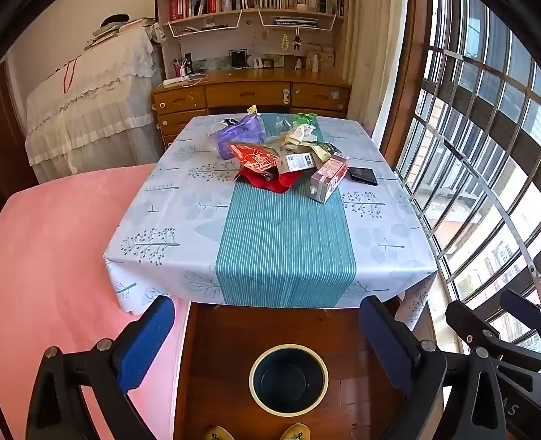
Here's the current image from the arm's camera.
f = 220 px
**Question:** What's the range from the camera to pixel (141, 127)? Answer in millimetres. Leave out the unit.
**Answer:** 1162

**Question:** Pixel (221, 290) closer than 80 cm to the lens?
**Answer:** yes

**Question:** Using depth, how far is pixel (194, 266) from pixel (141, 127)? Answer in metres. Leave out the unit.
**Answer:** 1.283

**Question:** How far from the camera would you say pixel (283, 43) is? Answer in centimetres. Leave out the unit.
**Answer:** 104.5

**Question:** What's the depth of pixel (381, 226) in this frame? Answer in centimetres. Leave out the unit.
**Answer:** 36.7

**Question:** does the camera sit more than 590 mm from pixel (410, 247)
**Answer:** no

